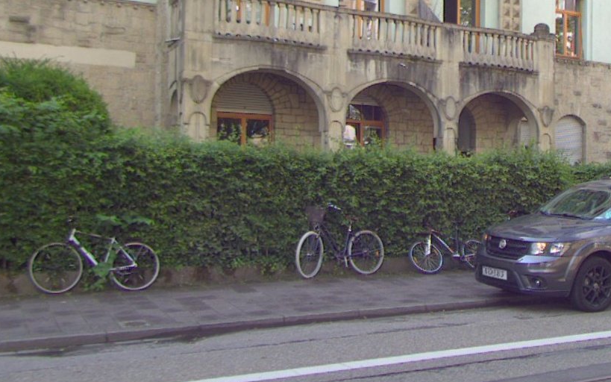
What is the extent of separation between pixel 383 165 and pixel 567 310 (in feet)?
14.9

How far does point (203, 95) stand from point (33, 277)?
19.9 ft

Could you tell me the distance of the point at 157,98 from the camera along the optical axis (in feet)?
54.1

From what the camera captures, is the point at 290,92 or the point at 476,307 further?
the point at 290,92

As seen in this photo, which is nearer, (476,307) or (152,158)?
(476,307)

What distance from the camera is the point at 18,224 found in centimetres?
1032

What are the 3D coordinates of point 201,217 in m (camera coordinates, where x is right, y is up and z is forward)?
(-1.53, -0.38, 11.30)

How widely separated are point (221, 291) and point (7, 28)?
881cm

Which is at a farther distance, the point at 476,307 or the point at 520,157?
the point at 520,157

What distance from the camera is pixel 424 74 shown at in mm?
17375

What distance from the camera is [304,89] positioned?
17.8 m

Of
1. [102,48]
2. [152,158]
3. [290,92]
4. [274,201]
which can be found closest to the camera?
[152,158]

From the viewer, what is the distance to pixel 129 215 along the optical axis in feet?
35.8

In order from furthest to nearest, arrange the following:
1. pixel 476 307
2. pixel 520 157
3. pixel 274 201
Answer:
pixel 520 157
pixel 274 201
pixel 476 307

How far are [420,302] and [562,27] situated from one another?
1532 cm

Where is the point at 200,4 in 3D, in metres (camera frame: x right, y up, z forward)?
(-2.10, 3.66, 15.31)

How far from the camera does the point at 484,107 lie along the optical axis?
65.4ft

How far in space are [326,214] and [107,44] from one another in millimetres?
7260

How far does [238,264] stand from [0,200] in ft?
11.0

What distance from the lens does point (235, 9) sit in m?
17.6

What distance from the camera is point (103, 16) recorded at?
16506 millimetres

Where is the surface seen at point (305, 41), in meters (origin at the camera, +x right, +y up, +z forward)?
(0.03, 3.16, 16.22)

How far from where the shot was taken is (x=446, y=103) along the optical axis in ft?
57.8
